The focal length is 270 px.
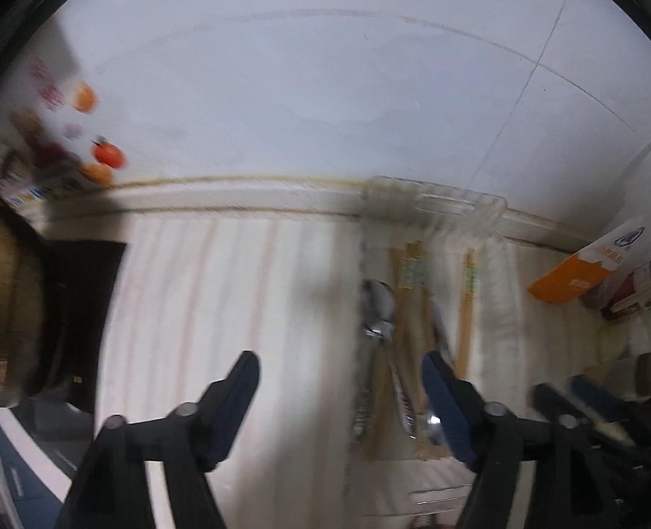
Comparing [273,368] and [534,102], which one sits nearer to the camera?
[534,102]

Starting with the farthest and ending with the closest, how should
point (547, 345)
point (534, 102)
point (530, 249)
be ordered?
point (530, 249) → point (547, 345) → point (534, 102)

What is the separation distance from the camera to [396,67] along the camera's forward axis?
0.550ft

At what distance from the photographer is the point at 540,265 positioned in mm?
298

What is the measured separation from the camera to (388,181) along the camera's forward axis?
288 mm

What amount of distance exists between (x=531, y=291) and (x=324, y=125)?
31.8 centimetres

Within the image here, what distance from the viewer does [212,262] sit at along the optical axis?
1.034 feet

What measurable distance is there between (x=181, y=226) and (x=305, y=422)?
29.4cm

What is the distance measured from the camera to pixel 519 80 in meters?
0.140

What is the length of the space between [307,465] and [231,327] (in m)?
0.169

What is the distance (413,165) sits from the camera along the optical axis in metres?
0.265

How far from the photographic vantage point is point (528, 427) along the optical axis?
56 millimetres

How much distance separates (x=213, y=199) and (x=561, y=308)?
19.88 inches

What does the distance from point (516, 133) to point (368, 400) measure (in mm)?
301

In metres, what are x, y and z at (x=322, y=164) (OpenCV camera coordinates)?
(-0.004, -0.110, 0.288)

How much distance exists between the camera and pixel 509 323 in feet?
0.887

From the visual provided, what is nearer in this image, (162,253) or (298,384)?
(298,384)

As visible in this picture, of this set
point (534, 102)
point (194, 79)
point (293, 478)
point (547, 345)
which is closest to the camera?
point (534, 102)

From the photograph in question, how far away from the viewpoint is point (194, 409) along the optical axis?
2.78 inches

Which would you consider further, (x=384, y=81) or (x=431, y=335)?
(x=431, y=335)

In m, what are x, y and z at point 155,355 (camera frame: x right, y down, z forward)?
(-0.207, 0.105, 0.270)

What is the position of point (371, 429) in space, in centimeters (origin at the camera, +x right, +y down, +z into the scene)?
(4.4, 16.4, 23.4)
